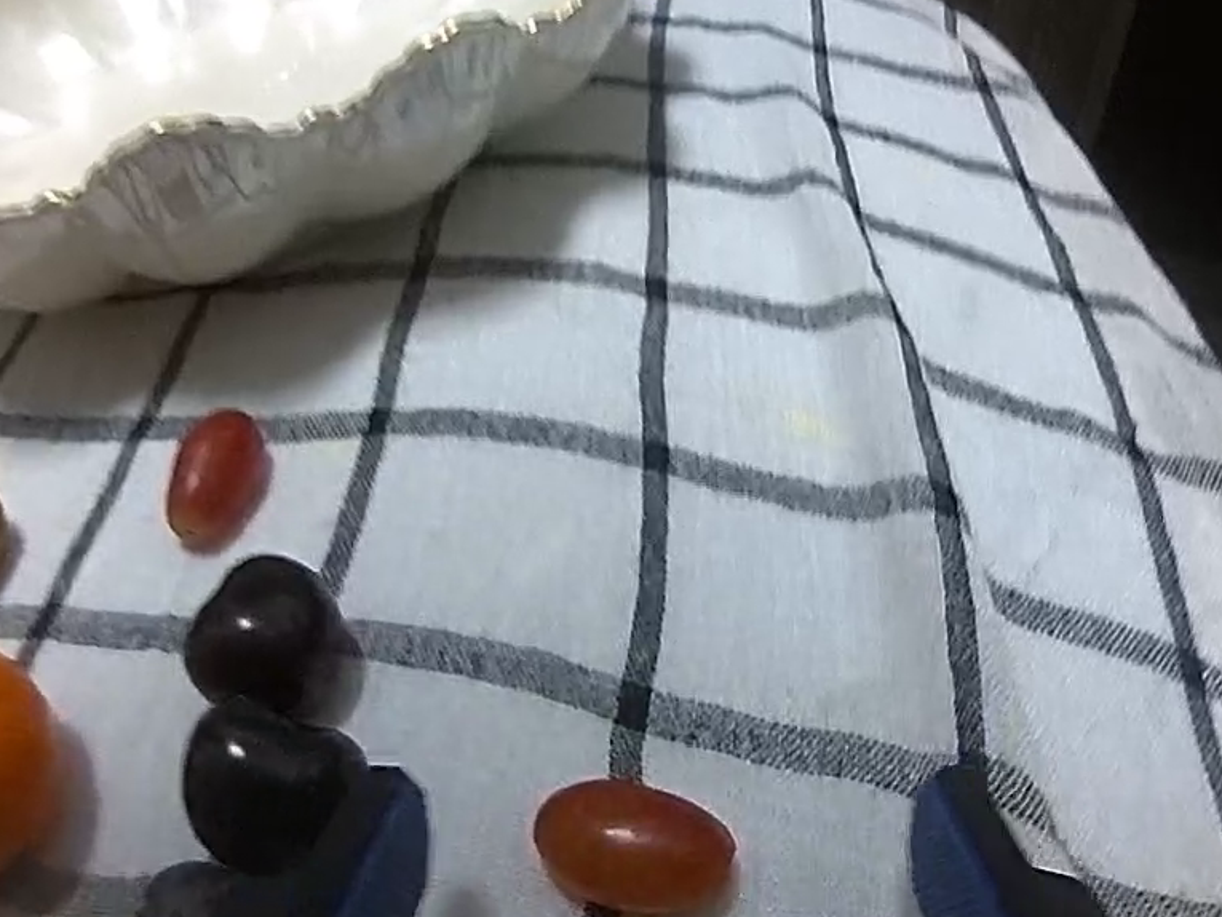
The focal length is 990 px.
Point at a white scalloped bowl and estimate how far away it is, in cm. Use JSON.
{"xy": [210, 90], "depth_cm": 29.6}
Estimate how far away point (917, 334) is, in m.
0.212
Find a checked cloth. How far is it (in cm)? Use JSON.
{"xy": [817, 377], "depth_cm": 20.5}
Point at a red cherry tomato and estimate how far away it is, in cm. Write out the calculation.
Location: (636, 849)
Opposite edges: (536, 813), (732, 892)
Apparent size = sqrt((732 - 536)^2 + (892 - 813)^2) = 211 px
True size ≈ 3.0 cm
Depth = focal length * true size / apparent size = 990 * 3.0 / 211 = 14.1 cm
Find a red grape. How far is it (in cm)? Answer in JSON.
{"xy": [213, 473], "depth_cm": 17.9}
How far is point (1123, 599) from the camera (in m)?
0.168
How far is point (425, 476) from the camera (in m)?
0.192
